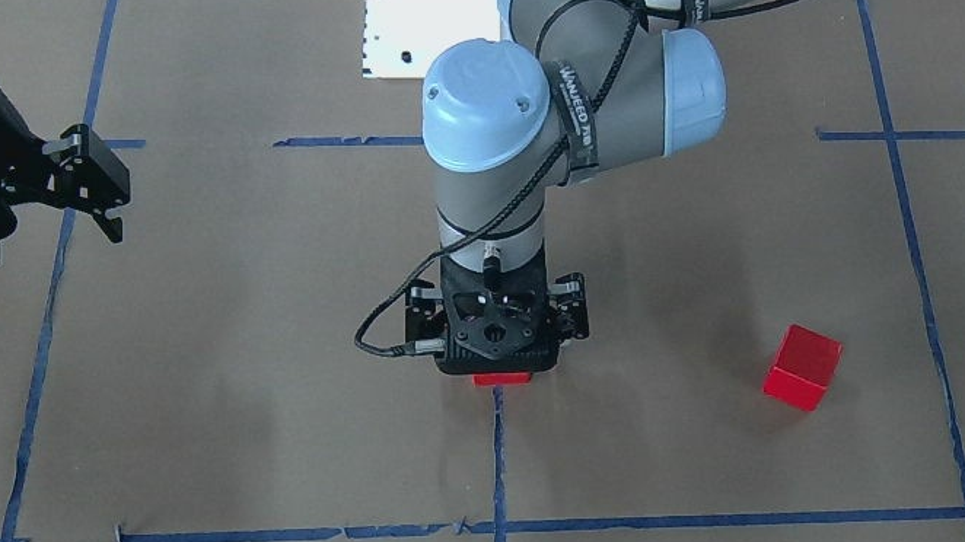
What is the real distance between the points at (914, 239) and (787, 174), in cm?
13.9
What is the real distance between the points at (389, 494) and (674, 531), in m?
0.240
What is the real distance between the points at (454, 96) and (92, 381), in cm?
48.1
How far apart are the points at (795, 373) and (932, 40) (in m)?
0.472
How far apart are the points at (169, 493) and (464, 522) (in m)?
0.246
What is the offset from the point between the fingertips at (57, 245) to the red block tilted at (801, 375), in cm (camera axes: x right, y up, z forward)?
57.9, -9.4, 9.5
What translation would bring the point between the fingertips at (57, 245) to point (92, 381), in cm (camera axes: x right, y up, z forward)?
-3.2, -9.8, 12.3
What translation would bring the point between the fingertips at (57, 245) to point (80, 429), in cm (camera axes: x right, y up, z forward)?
-3.0, -14.0, 9.7
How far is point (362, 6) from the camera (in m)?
1.058
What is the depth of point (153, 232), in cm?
93.4
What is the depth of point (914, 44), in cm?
107.1
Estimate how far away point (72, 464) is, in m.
0.844
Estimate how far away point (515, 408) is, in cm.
88.0
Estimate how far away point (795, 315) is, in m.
0.929
